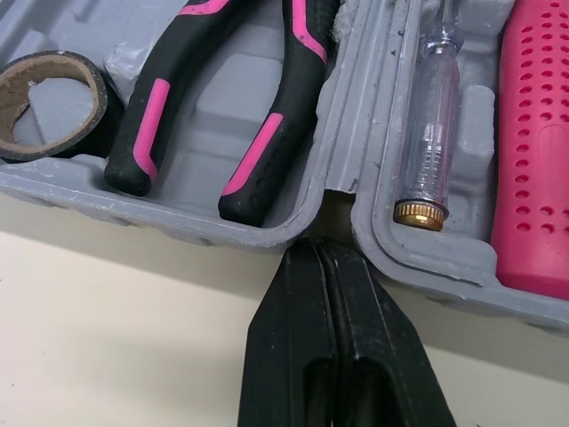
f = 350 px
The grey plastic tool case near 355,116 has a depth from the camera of 92 mm.
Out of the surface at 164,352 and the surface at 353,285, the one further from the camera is the surface at 164,352.
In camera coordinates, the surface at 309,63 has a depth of 101 mm.
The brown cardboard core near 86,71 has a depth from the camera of 107 mm.
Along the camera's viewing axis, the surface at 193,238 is 92 mm out.
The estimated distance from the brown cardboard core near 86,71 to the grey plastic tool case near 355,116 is 83 mm.
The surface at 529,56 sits 100 mm from the camera.
